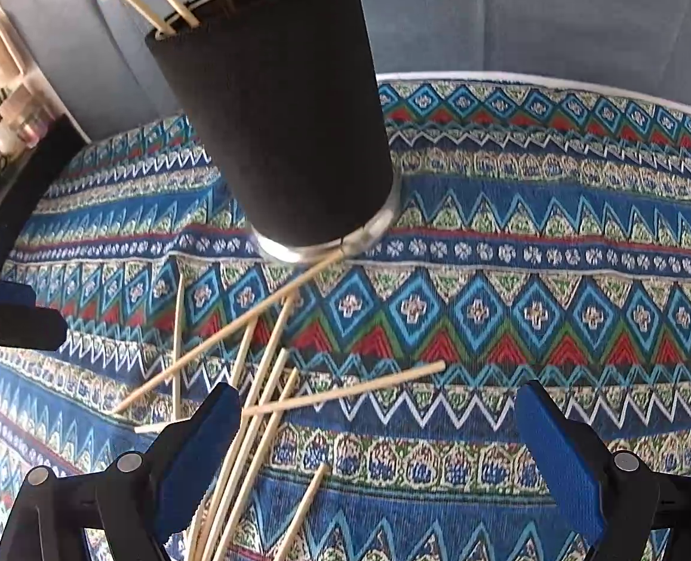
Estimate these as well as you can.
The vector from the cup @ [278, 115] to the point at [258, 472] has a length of 18.4 centimetres.
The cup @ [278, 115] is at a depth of 15.3 centimetres.
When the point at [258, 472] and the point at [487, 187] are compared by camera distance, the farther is the point at [487, 187].
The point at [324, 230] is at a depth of 22.5 centimetres.
